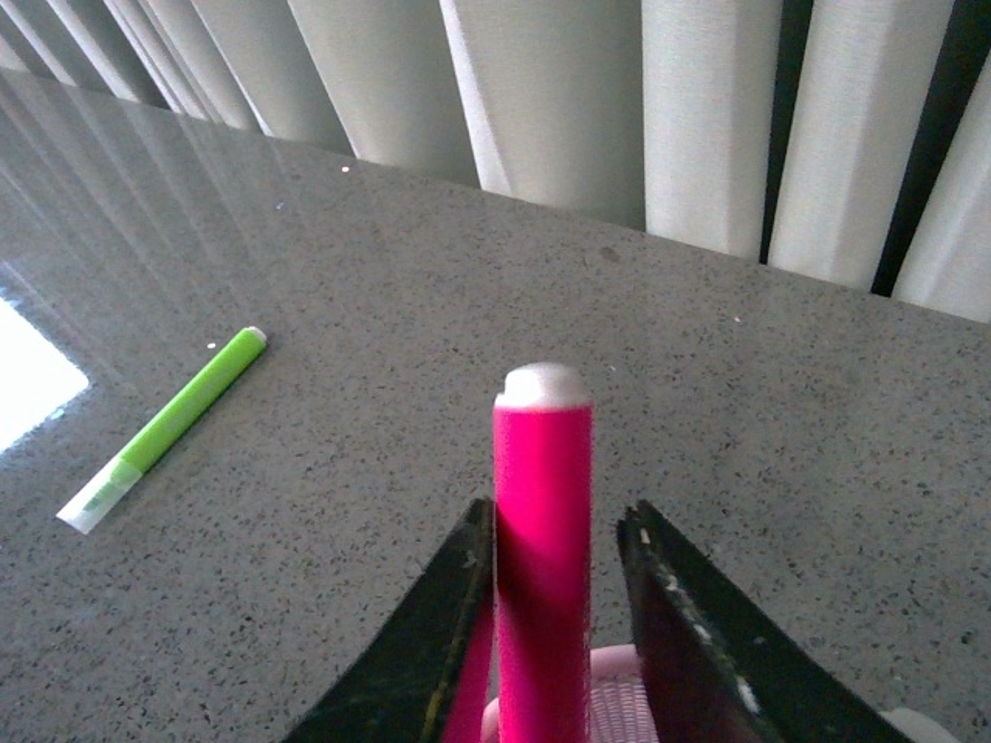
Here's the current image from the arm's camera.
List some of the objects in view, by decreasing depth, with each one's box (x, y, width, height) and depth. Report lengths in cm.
1. green marker: [57, 327, 209, 207]; 28.8 cm
2. white curtain: [0, 0, 991, 322]; 27.3 cm

